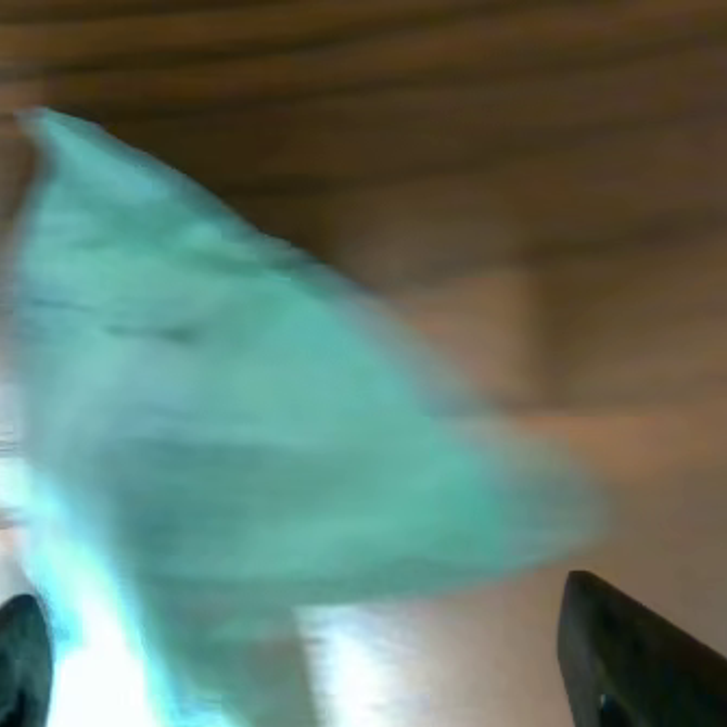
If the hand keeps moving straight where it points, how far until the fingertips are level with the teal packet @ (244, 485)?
35mm
